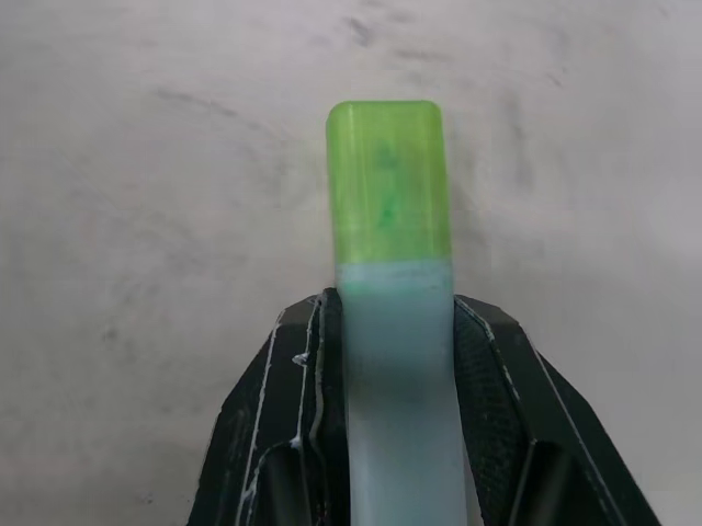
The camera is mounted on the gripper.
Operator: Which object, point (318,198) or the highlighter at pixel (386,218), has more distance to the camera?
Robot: Of the pair point (318,198) and the highlighter at pixel (386,218), the one farther out is point (318,198).
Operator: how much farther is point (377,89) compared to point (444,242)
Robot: The depth of point (377,89) exceeds that of point (444,242) by 26 millimeters.
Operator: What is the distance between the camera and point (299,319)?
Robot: In this image, the depth of point (299,319) is roughly 78 millimeters.
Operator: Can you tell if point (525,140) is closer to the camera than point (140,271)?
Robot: No.
